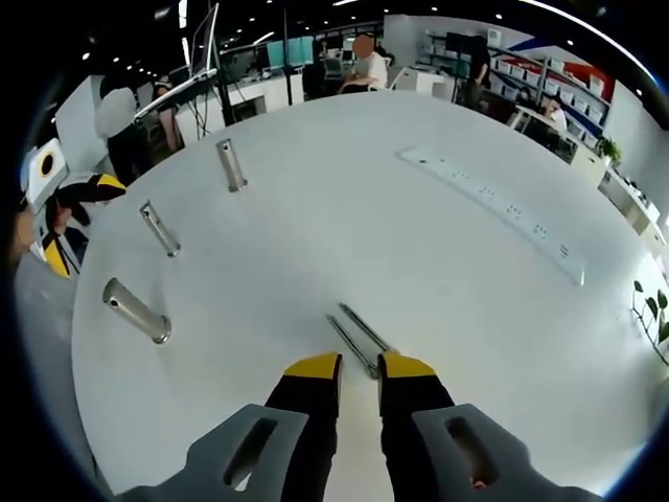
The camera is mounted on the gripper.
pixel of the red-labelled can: Red-labelled can not visible.
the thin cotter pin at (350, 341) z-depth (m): 0.132
